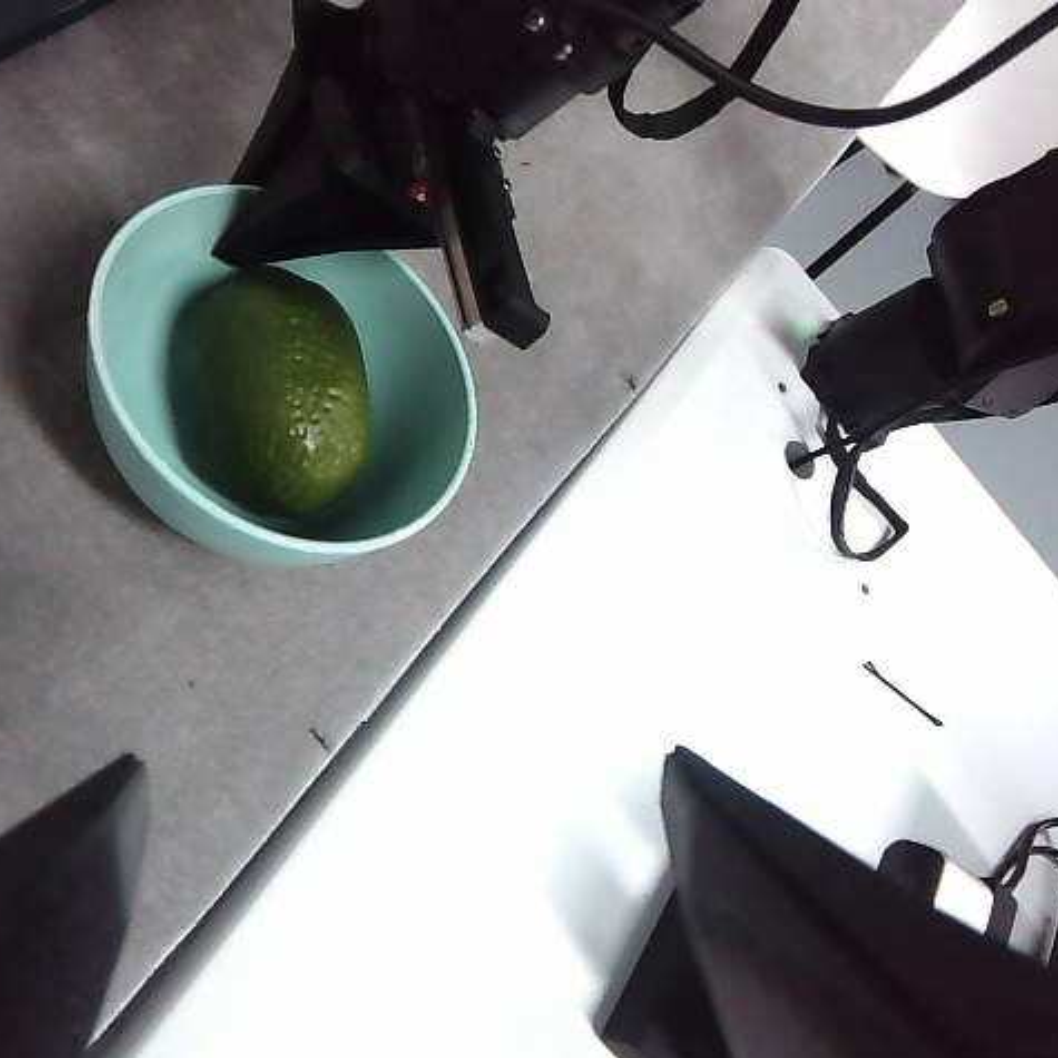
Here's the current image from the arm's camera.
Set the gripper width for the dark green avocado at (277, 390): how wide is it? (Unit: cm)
Probably around 5.2 cm.
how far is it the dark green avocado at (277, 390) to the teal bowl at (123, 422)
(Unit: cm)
I get 4.7 cm.
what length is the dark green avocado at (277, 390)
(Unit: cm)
Maybe 7.8 cm.
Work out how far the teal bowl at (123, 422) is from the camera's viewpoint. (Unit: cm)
Depth: 26.7 cm.
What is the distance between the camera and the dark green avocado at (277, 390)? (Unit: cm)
29.4 cm.
